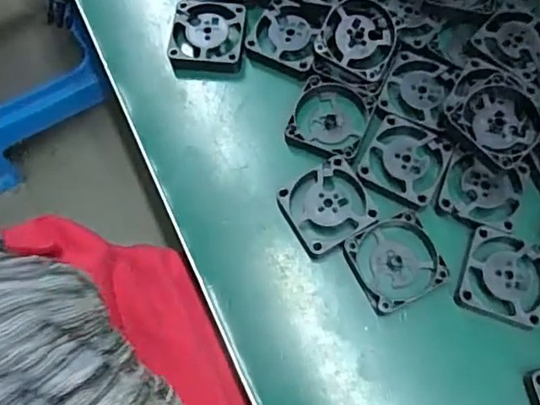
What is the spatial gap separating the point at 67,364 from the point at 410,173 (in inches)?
7.41

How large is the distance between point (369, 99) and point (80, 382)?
206 mm

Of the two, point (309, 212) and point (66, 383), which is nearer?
point (66, 383)

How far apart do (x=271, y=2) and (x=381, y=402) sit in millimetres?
223

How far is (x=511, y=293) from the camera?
0.847 feet

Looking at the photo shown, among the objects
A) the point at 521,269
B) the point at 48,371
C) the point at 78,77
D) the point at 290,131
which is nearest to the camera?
the point at 48,371

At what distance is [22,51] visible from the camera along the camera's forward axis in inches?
45.82

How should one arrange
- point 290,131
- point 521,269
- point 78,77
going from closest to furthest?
point 521,269 → point 290,131 → point 78,77

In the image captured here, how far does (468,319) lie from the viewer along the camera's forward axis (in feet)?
0.887

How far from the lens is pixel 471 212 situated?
272mm

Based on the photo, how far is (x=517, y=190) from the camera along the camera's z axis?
275 millimetres

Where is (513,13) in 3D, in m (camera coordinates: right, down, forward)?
(0.137, -0.106, 0.296)

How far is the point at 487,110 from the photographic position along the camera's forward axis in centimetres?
27.6

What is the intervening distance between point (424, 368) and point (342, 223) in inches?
3.18

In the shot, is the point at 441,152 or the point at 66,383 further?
the point at 441,152

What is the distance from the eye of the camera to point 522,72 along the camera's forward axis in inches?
11.13

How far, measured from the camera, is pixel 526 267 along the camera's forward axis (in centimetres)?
26.2

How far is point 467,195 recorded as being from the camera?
0.276 metres

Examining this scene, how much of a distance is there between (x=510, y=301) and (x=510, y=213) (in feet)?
0.142

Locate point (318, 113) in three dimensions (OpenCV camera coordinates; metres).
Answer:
(0.027, -0.050, 0.307)

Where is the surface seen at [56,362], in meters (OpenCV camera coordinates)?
(-0.052, 0.039, 0.146)

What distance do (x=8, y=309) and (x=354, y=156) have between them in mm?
184
